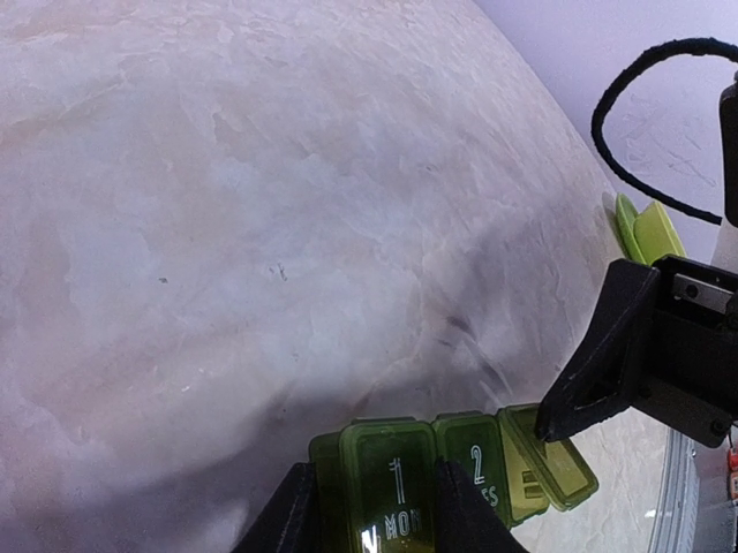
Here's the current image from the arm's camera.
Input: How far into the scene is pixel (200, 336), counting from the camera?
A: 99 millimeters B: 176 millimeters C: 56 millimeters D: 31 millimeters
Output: A
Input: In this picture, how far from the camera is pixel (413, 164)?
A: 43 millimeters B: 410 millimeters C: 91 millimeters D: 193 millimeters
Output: D
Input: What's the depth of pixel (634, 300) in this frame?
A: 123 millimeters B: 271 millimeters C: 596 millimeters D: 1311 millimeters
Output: A
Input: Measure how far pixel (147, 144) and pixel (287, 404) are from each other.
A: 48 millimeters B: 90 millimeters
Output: B
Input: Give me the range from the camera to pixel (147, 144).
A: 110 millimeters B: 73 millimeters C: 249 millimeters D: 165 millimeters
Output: A
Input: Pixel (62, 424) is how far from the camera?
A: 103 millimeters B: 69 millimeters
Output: B
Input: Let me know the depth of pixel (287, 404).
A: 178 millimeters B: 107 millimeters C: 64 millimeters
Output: B
